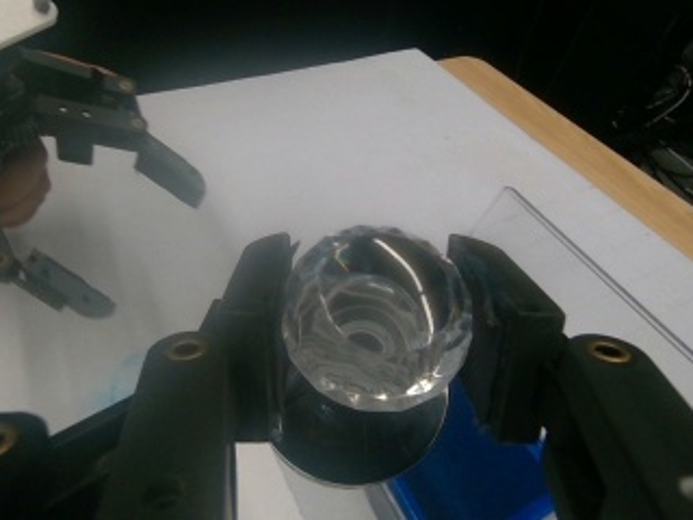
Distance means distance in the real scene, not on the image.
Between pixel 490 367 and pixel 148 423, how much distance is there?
0.054 meters

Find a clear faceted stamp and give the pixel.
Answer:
[377, 326]

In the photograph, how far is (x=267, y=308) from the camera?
77mm

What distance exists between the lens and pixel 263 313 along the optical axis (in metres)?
0.075

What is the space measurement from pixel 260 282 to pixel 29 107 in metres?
0.200

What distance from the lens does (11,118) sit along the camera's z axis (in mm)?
207

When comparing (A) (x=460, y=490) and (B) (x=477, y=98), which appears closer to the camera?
(A) (x=460, y=490)

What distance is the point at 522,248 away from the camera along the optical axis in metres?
0.253

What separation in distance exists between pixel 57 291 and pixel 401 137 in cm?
32.9

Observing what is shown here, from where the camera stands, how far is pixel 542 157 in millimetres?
446

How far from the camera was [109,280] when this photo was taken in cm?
29.8

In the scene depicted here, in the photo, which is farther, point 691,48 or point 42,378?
point 691,48

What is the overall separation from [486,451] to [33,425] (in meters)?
0.224

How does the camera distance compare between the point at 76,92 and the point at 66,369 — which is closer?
the point at 76,92

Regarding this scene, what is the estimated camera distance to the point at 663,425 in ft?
0.184

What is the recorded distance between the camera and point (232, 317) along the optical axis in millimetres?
74

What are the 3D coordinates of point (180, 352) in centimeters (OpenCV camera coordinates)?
(-2.5, 1.4, 7.1)

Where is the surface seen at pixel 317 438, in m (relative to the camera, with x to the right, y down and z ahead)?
(-0.006, 0.037, 0.098)
